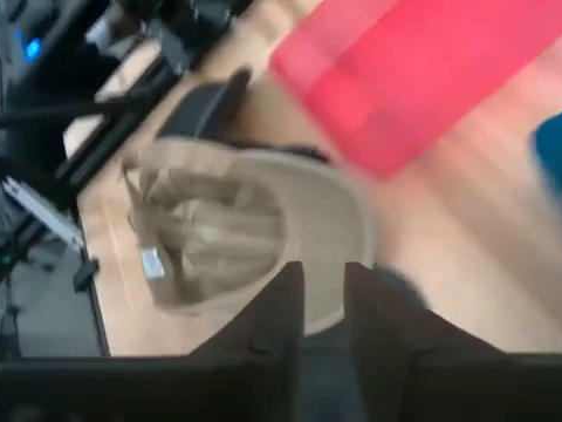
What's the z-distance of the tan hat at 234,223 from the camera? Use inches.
14.9 inches.
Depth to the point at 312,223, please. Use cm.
35.1 centimetres.
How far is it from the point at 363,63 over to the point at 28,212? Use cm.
65.5 centimetres.
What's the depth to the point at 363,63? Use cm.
43.0 centimetres.
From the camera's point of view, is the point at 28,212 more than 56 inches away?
Nope.
